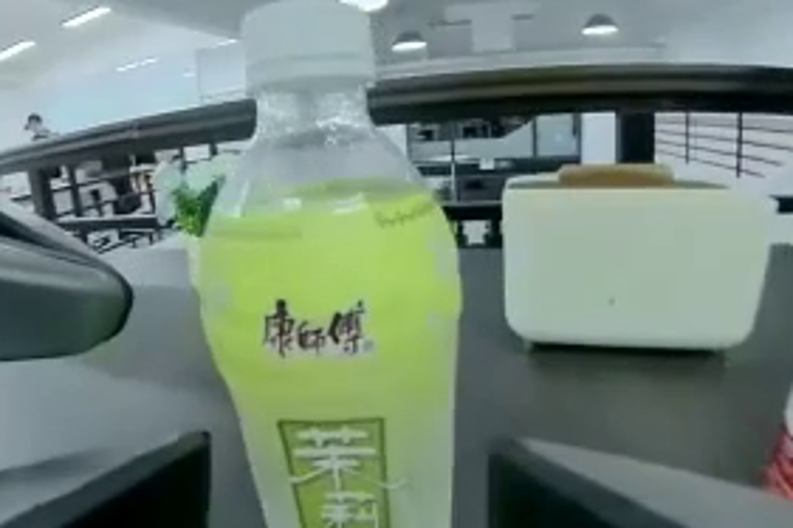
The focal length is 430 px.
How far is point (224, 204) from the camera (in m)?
0.10
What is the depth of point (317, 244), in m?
0.10
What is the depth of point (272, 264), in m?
0.10
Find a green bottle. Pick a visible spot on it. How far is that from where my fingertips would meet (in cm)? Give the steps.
Where the fingertips would meet: at (328, 432), depth ≈ 10.7 cm
Green bottle: at (331, 410), depth ≈ 10.0 cm
Forward = object depth − fingertip depth = 10.0 − 10.7 = -0.7 cm
Right of the fingertips ≈ 0.1 cm
Down from the fingertips ≈ -0.9 cm
Straight-line distance = √(forward² + right² + down²) = √((-0.7)² + 0.1² + (-0.9)²) = 1.1 cm
